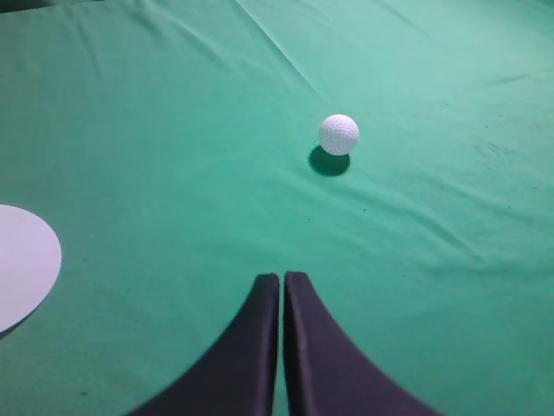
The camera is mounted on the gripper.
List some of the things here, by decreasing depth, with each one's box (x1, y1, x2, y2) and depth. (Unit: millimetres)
white golf ball: [319, 114, 359, 156]; 405 mm
white round plate: [0, 205, 61, 333]; 325 mm

